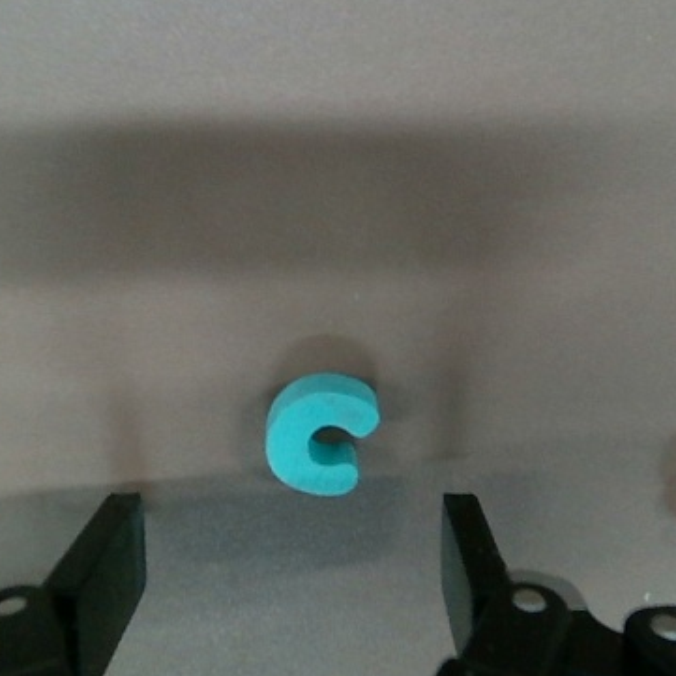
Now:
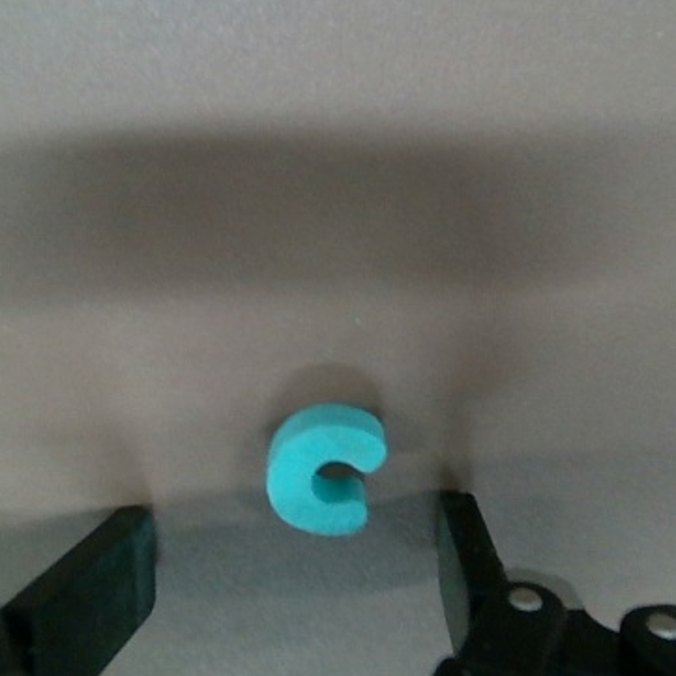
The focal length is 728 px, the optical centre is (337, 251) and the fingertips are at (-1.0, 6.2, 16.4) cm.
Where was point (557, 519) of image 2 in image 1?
[534, 488]
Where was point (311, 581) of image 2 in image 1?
[302, 538]
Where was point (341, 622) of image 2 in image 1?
[328, 578]
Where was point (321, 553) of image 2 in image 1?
[312, 511]
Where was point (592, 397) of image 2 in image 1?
[572, 375]
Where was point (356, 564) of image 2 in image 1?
[345, 523]
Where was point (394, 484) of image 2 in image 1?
[383, 448]
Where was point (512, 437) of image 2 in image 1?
[496, 410]
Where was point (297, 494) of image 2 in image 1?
[293, 456]
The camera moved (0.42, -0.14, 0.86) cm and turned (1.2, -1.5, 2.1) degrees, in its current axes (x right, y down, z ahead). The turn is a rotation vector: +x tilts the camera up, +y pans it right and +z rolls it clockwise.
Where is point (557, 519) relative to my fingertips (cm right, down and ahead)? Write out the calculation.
Match in image 1: (534, 488)
Lens distortion: small
With the camera's turn undone = (534, 488) rotated by (-1.2, 1.5, -2.1) degrees = (565, 499)
Shift in y = 499 − 519 = -20 px
Pixels from centre = 499 − 251 = 248 px
Depth = (focal length × move down − pixels from centre × move ahead) / shift = (728 × (-0.14) − 248 × 0.86) / (-20) = (-101.92 − 213.28) / (-20) = -315.2 / (-20) = 15.8 cm
Right of the camera = (x − centre x) × depth / focal length = (557 − 337) × 15.8 / 728 = 4.8 cm
Down from the camera = (y − centre y) × depth / focal length = (519 − 251) × 15.8 / 728 = 5.8 cm
Offset = (right, down, depth) − fingertips = (4.8, 5.8, 15.8) − (-1.0, 6.2, 16.4) = (5.8, -0.4, -0.6) cm
Would closing now pinch that exact spot? no
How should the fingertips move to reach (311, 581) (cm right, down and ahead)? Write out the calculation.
Match in image 1: (302, 538)
Lens distortion: small
With the camera's turn undone = (302, 538) rotated by (-1.2, 1.5, -2.1) degrees = (332, 556)
Shift in y = 556 − 581 = -25 px
Pixels from centre = 556 − 251 = 305 px
Depth = (focal length × move down − pixels from centre × move ahead) / shift = (728 × (-0.14) − 305 × 0.86) / (-25) = (-101.92 − 262.3) / (-25) = -364.22 / (-25) = 14.6 cm
Right of the camera = (x − centre x) × depth / focal length = (311 − 337) × 14.6 / 728 = -0.5 cm
Down from the camera = (y − centre y) × depth / focal length = (581 − 251) × 14.6 / 728 = 6.6 cm
Offset = (right, down, depth) − fingertips = (-0.5, 6.6, 14.6) − (-1.0, 6.2, 16.4) = (0.5, 0.4, -1.8) cm
Would closing now pinch that exact spot? yes
